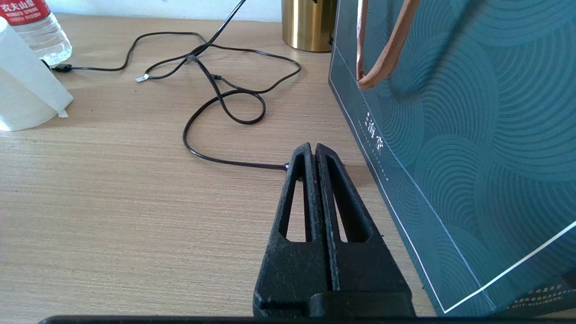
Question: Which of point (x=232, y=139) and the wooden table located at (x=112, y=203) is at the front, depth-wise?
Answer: I'd say the wooden table located at (x=112, y=203).

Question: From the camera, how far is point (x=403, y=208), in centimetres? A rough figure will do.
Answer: It's 24 cm away.

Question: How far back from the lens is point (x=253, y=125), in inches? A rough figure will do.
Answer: It's 14 in away.

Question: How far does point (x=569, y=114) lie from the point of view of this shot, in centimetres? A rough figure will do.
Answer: I'd estimate 10 cm.

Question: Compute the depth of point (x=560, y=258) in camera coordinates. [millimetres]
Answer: 114 mm.

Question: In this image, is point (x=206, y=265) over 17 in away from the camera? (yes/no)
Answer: no

